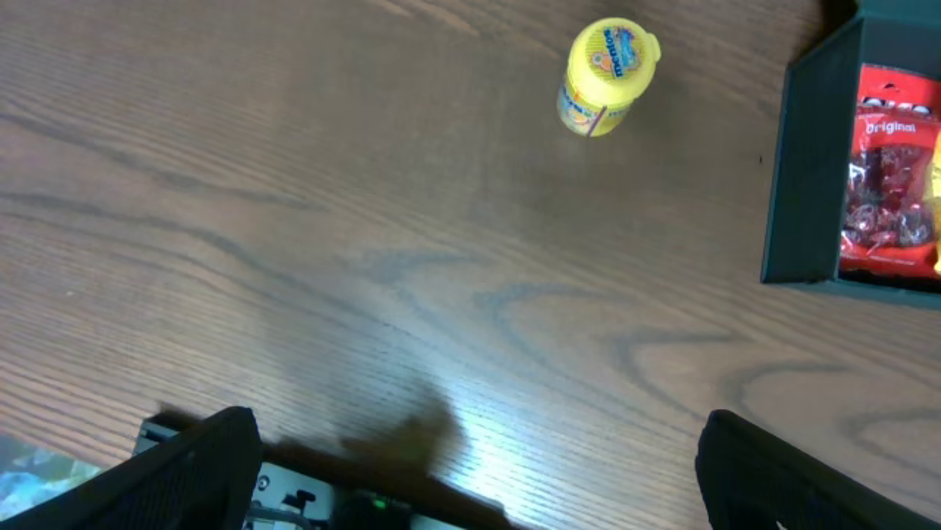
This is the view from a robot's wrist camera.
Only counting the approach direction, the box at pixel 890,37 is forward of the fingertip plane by 29.9 centimetres.
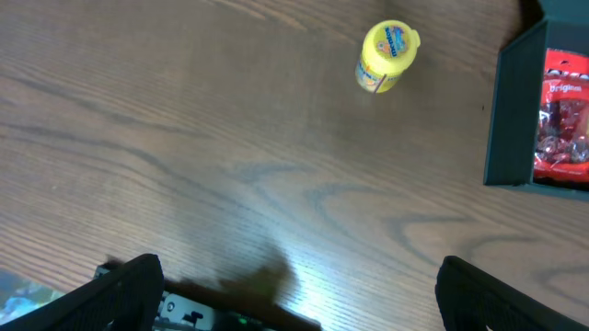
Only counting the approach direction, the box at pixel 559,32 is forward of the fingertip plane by 29.4 centimetres.
